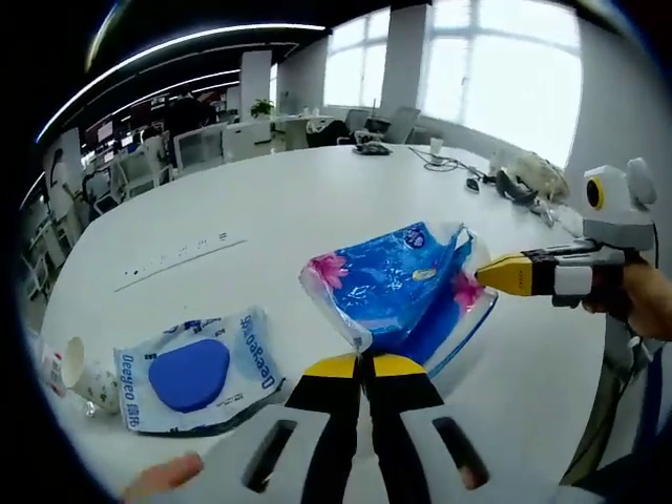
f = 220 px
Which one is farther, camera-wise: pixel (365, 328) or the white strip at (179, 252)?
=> The white strip at (179, 252).
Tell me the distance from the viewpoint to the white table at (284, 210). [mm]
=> 427 mm.
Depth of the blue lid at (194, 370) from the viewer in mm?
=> 157 mm.
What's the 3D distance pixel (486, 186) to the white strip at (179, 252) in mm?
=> 950 mm.
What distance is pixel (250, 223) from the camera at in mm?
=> 386 mm.
